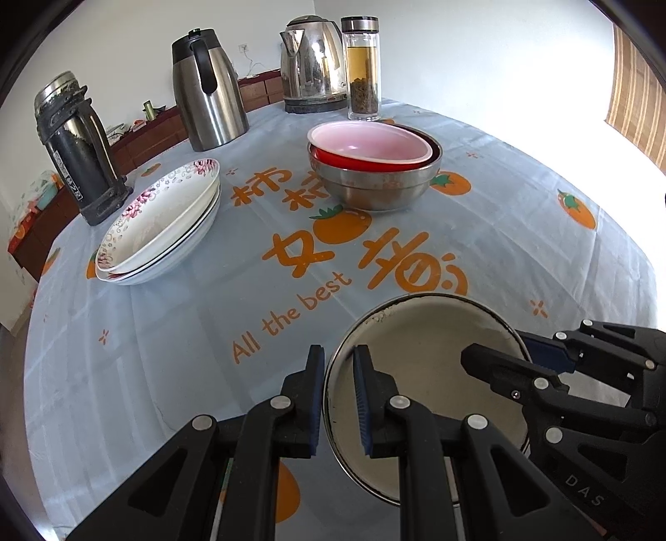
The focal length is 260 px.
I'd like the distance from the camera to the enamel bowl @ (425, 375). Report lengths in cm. 12.7
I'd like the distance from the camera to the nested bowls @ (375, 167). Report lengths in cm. 17.5
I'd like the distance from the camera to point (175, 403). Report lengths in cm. 14.4
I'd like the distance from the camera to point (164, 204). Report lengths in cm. 26.7
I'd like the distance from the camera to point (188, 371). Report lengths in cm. 15.9
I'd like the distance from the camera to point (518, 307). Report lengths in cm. 16.7
